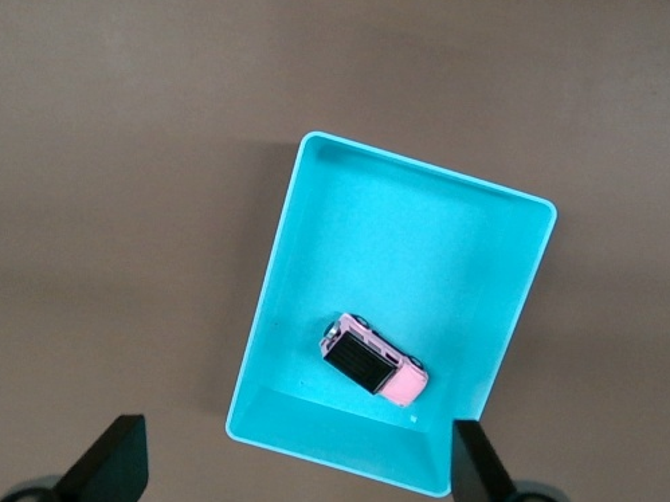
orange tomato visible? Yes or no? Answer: no
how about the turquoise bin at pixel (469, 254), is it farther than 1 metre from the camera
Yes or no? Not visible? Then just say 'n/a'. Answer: no
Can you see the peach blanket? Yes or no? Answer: no
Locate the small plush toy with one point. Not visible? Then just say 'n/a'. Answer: n/a
